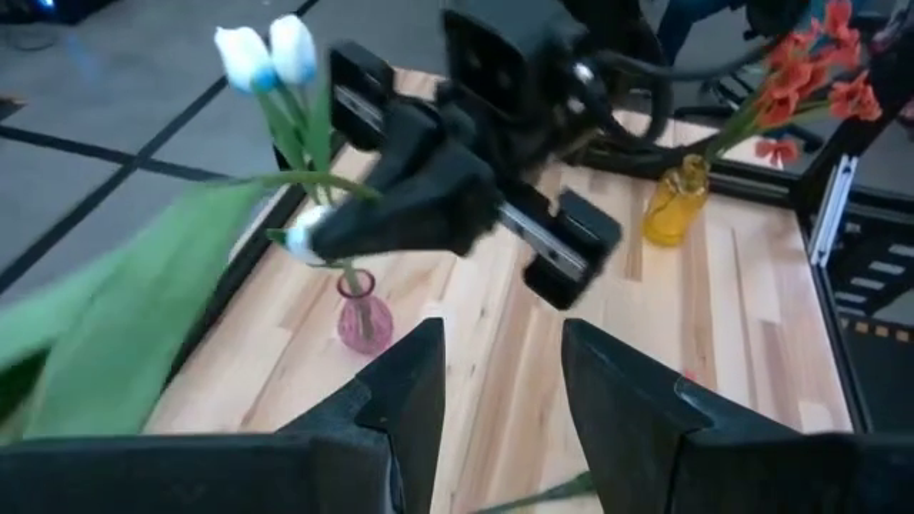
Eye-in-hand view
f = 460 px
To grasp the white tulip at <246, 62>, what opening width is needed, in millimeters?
32mm
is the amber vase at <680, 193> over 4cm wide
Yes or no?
Yes
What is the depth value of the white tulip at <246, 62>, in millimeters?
319mm
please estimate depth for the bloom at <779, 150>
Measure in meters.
0.435m
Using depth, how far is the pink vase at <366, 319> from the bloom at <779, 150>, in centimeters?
43.6cm
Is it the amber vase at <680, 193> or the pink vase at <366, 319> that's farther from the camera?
The amber vase
